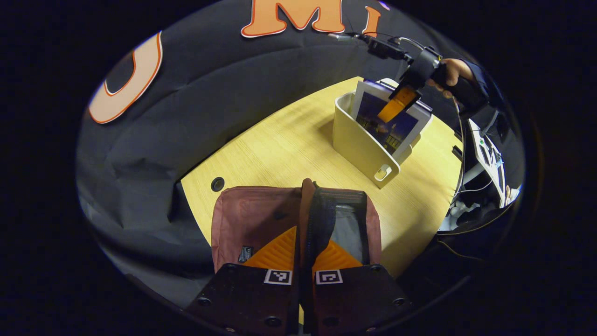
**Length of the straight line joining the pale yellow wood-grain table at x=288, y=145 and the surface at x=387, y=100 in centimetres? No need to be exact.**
34

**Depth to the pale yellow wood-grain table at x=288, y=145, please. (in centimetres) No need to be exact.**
48

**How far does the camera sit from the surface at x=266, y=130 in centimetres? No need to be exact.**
52

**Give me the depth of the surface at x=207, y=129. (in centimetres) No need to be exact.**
36

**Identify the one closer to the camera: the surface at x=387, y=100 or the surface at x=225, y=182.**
surface at x=387, y=100

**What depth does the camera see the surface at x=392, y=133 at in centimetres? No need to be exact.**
26

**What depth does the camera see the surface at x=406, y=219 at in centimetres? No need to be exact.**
33

